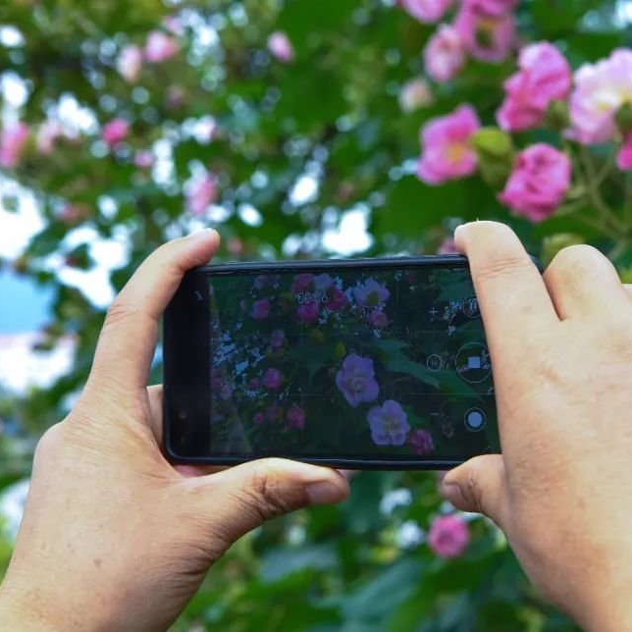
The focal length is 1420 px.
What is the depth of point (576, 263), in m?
0.438
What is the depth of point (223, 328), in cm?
50.9
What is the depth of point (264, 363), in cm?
50.8
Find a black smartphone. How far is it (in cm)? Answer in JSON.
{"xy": [328, 364], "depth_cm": 50.2}
